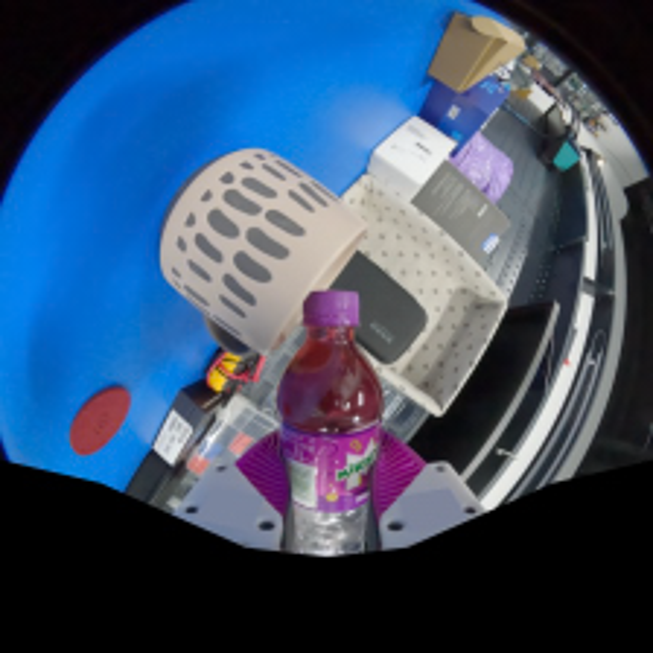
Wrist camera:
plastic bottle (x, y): column 327, row 409
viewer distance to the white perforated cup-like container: 0.09 metres.
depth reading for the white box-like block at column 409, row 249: 0.45 metres.
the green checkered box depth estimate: Not found.
